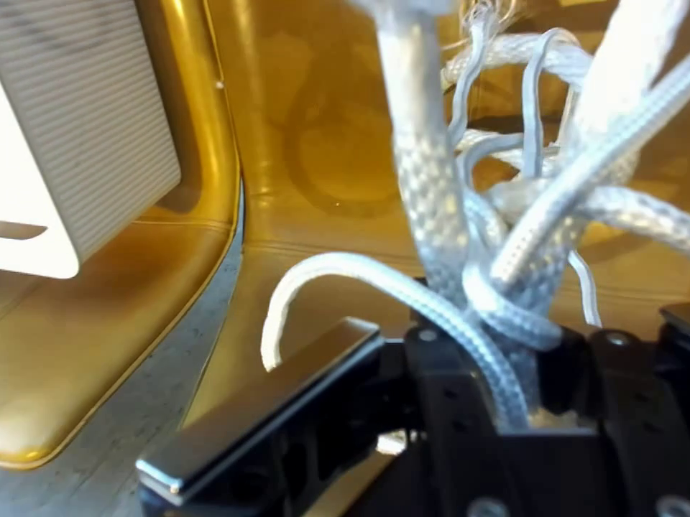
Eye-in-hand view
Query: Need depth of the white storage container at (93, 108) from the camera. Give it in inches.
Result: 16.4
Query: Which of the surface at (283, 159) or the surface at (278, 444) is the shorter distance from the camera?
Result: surface at (278, 444)
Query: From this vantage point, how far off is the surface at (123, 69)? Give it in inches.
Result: 17.6
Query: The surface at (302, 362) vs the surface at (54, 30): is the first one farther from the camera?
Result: No.
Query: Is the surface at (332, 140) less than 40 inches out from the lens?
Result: Yes.
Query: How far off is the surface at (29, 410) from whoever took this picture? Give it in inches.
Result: 15.4
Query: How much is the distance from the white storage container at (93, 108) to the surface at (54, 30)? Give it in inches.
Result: 2.3
